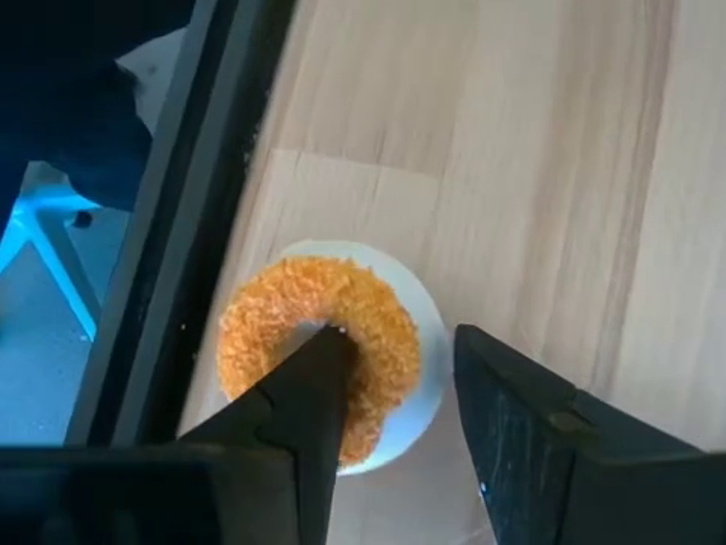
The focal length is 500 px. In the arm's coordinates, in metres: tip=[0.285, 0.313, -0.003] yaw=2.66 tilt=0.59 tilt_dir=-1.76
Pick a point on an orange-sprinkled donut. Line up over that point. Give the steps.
Orange-sprinkled donut: at (383, 336)
Where the gripper would land: (407, 354)
Error right in the picture: about -0.004 m
Error up in the picture: about 0.004 m
Picture right, in the arm's axes = (cos(yaw), sin(yaw)) = (cos(2.66), sin(2.66)) = (-0.886, 0.463)
Picture up, in the arm's axes = (-sin(yaw), cos(yaw)) = (-0.463, -0.886)
Move = error right * picture right + error up * picture up = -0.004 * (-0.886, 0.463) + 0.004 * (-0.463, -0.886) = (0.002, -0.005) m
Target = tip + move = (0.285, 0.313) + (0.002, -0.005) = (0.287, 0.308) m
Distance to move = sqrt(0.002^2 + (-0.005)^2) = 0.005 m
Lined up before the move (within 0.02 m)? 0.005 < 0.02, so yes
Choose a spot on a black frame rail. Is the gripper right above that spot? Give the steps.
Black frame rail: at (186, 227)
Where the gripper would land: (407, 354)
Error right in the picture: about -0.058 m
Error up in the picture: about 0.033 m
Picture right, in the arm's axes = (cos(yaw), sin(yaw)) = (cos(2.66), sin(2.66)) = (-0.886, 0.463)
Picture up, in the arm's axes = (-sin(yaw), cos(yaw)) = (-0.463, -0.886)
Move = error right * picture right + error up * picture up = -0.058 * (-0.886, 0.463) + 0.033 * (-0.463, -0.886) = (0.036, -0.056) m
Target = tip + move = (0.285, 0.313) + (0.036, -0.056) = (0.321, 0.257) m
Distance to move = sqrt(0.036^2 + (-0.056)^2) = 0.067 m
Lined up (within 0.02 m)? 0.067 >= 0.02, so no
